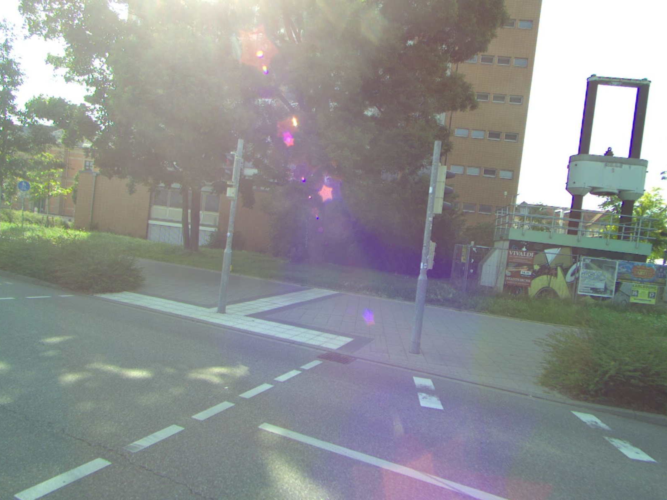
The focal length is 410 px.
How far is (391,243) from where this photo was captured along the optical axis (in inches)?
888

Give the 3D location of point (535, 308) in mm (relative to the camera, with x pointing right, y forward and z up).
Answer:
(6237, 12685, -1744)

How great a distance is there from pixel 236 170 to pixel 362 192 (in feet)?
28.0

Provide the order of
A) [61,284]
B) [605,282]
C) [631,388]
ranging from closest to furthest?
[631,388], [61,284], [605,282]

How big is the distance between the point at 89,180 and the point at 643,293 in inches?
1419

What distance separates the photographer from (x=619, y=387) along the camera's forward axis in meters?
5.31

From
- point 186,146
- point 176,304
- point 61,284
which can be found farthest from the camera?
point 186,146

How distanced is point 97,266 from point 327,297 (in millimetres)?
5913

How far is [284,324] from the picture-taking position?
8.08 m

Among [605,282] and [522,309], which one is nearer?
[522,309]

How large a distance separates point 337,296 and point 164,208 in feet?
79.2

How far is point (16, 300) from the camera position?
7.49m

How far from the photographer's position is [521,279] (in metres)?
14.3

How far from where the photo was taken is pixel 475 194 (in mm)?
41855

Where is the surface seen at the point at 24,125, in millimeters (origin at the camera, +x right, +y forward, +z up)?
(-9533, 12699, 3696)

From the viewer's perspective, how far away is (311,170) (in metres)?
15.0

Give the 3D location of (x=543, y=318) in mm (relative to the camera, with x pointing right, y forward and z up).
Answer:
(6059, 11858, -1897)

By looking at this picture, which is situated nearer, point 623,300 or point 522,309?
point 522,309

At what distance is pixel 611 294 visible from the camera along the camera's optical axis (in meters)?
13.7

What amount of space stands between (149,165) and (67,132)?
13.9 feet

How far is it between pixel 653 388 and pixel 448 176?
409cm

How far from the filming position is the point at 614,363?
5.43 meters

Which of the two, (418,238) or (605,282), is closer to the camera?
(605,282)
